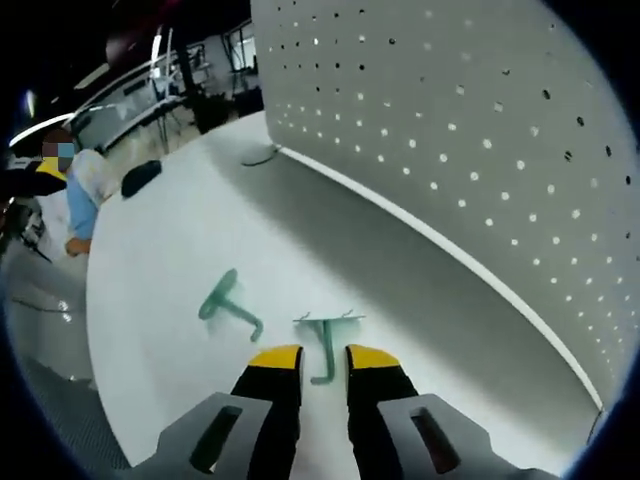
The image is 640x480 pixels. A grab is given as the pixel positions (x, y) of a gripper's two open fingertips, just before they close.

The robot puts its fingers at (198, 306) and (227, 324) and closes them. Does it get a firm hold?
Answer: Yes

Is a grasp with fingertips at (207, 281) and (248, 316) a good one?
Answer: Yes

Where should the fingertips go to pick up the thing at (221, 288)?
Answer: [[199, 291], [245, 313]]

